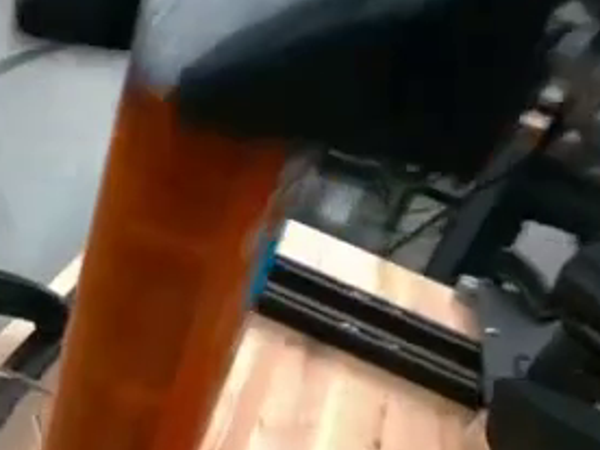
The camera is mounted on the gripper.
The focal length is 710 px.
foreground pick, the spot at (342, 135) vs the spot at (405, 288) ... spot at (342, 135)
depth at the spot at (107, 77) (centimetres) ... 313.4
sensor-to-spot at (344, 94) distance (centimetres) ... 13.6
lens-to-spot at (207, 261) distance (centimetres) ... 14.0
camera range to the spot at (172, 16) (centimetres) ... 12.9
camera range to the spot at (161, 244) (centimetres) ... 13.8
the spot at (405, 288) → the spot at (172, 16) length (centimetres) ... 62.6
